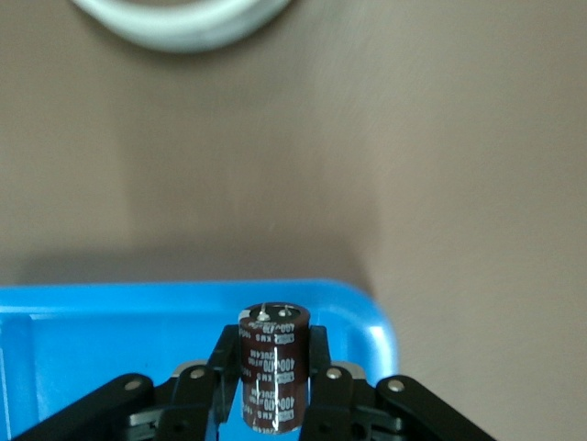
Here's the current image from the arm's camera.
the dark brown capacitor at (274, 372) camera distance	0.138 metres
the surface at (337, 278) depth value	0.202 metres
distance camera to the surface at (368, 72)	0.192 metres
the surface at (510, 397) depth	0.197 metres
the surface at (344, 412) z distance from camera	0.092 metres
